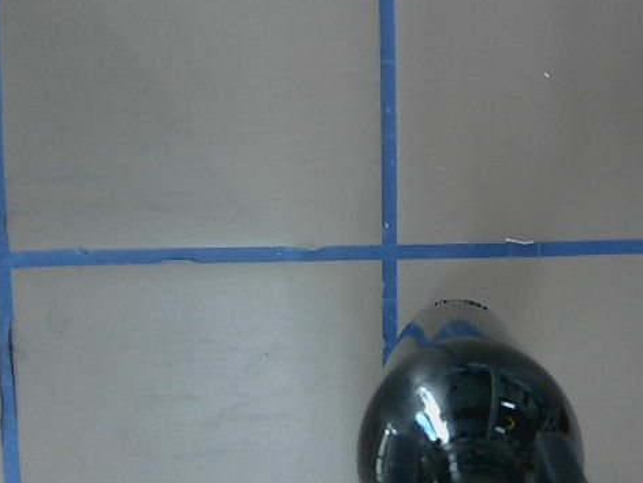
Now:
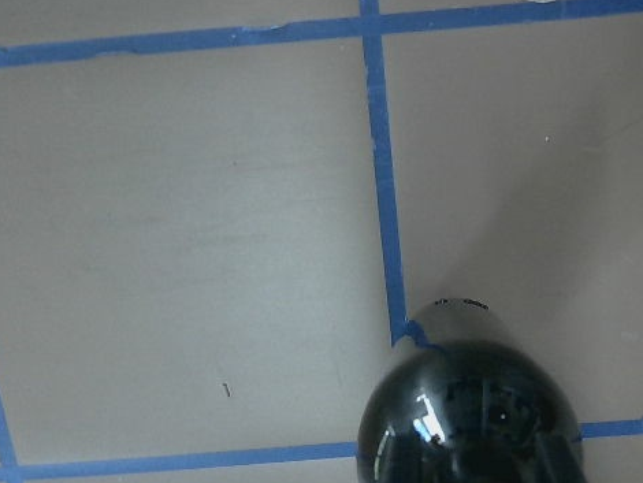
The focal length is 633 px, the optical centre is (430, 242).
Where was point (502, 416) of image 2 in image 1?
moved
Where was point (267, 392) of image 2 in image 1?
out of view
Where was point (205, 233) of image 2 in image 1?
[235, 410]
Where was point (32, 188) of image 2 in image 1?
[89, 365]
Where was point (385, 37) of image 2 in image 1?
[399, 262]
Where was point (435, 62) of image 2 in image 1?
[438, 283]
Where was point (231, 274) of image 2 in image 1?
[253, 446]
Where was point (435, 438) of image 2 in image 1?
moved
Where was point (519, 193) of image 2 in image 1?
hidden
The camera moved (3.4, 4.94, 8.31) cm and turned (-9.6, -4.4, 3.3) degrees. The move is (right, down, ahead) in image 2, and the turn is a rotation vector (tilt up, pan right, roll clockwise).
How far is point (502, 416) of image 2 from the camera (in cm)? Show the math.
Match in image 1: it moved, so can't triangulate
Depth ~ 17.8 cm
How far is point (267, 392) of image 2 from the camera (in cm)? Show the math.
Match in image 1: out of view, so can't triangulate
Depth ~ 36.9 cm
